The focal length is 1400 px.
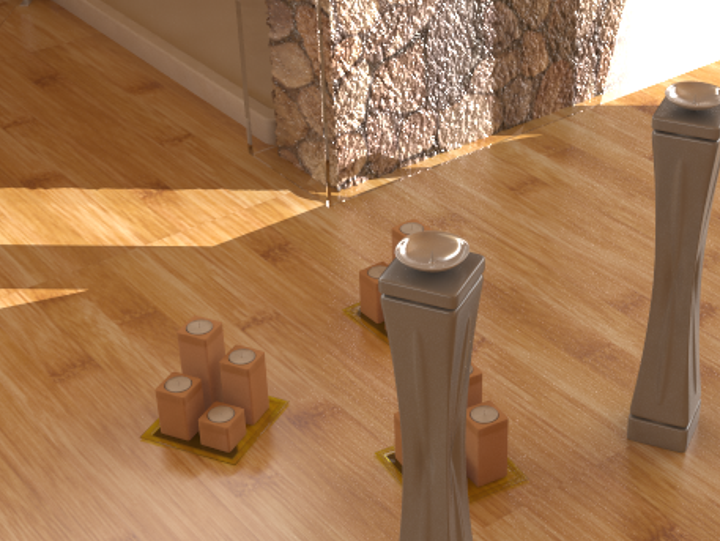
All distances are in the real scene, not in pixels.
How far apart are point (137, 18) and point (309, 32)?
94cm

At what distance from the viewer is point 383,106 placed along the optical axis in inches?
90.4

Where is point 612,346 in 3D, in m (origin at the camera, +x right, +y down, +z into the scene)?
(0.36, 0.11, 1.96)

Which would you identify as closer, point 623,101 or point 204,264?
point 204,264

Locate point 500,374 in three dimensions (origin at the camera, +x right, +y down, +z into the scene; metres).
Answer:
(0.19, 0.14, 1.91)

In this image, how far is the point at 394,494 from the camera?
67.4 inches

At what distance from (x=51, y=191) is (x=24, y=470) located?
73cm

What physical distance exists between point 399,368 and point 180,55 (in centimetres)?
155

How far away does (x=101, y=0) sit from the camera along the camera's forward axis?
9.87ft

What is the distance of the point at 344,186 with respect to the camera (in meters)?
2.32

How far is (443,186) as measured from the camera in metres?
2.37

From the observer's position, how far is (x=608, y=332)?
6.52 ft

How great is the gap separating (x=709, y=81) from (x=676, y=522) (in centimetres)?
128

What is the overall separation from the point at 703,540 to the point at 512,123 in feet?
3.47

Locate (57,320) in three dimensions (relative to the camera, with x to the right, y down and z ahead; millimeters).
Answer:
(-438, 73, 2064)

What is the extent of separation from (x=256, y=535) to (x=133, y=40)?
147cm

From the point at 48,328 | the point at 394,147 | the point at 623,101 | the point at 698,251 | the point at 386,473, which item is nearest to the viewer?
the point at 698,251

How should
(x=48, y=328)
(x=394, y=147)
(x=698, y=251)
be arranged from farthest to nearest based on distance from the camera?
(x=394, y=147), (x=48, y=328), (x=698, y=251)

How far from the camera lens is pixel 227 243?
2232mm

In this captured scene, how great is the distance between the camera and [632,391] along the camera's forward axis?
1.87 meters

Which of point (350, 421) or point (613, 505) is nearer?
point (613, 505)

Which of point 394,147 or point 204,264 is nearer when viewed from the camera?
point 204,264

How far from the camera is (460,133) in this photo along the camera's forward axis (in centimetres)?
243
